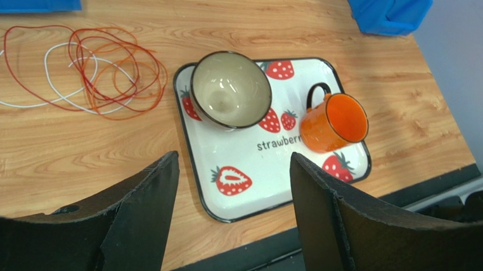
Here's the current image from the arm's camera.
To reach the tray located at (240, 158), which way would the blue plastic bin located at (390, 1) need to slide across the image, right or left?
left
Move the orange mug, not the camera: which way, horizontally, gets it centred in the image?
left
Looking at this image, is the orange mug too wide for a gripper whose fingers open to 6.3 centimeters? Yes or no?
yes
